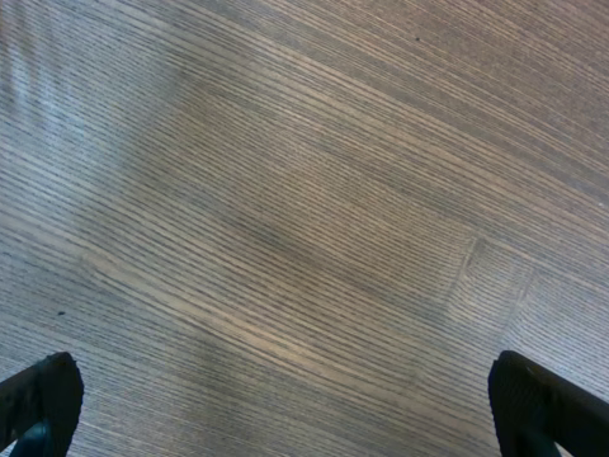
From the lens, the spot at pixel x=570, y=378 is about 220 mm away.
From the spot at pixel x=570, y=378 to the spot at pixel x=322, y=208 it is 160 mm.
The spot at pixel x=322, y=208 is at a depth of 197 mm.
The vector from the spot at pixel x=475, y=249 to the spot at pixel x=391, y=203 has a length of 50 mm.
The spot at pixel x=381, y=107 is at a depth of 204 mm.
